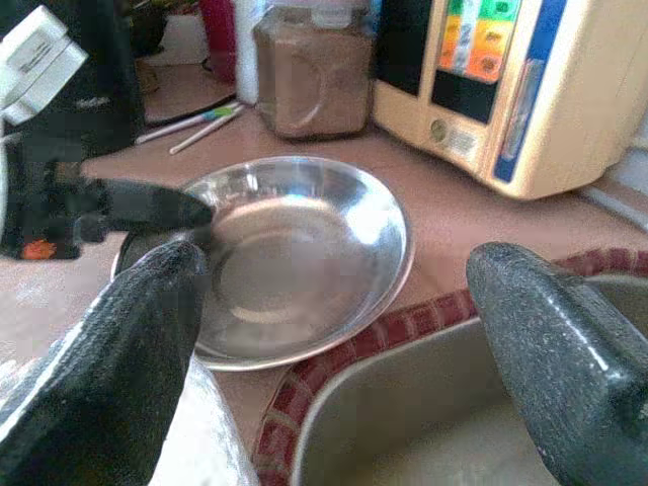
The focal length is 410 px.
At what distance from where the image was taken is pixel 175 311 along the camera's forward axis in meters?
0.08

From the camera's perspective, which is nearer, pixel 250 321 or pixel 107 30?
pixel 250 321

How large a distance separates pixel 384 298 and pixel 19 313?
0.20 m

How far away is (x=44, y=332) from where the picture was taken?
21.6 centimetres

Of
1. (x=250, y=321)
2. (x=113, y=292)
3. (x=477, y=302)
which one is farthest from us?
(x=250, y=321)

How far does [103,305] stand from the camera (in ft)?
0.22

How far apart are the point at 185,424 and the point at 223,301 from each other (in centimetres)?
10.1

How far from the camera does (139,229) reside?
230 millimetres

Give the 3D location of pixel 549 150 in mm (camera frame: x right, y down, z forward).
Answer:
(166, -62, 289)

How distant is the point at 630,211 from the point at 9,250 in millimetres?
424

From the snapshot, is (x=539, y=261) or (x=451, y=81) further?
(x=451, y=81)

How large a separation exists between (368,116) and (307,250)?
241 mm

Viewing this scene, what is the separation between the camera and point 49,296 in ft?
0.79

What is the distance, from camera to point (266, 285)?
252 mm

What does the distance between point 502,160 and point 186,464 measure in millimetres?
289

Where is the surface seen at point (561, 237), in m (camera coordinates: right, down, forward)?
(0.186, 0.002, 0.307)

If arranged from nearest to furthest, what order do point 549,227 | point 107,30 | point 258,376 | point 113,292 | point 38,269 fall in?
point 113,292, point 258,376, point 38,269, point 549,227, point 107,30

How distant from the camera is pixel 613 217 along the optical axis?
33.1 cm

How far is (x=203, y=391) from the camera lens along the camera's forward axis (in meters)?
0.15

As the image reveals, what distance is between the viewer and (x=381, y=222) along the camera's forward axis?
0.844 ft

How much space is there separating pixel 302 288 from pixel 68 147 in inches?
5.82

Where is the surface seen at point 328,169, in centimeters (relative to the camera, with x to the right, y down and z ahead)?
(0.5, -4.7, 28.7)

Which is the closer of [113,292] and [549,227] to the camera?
[113,292]
